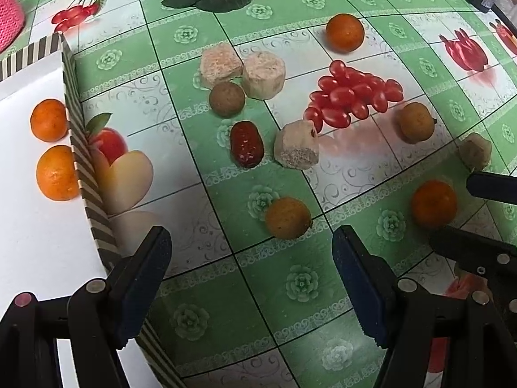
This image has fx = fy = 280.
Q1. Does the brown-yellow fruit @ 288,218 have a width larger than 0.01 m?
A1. yes

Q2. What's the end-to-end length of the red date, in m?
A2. 0.029

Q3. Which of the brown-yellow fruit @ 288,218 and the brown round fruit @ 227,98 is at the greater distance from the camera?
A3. brown round fruit

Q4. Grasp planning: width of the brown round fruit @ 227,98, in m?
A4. 0.023

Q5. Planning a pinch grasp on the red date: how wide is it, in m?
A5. 0.020

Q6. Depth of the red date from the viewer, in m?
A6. 0.158

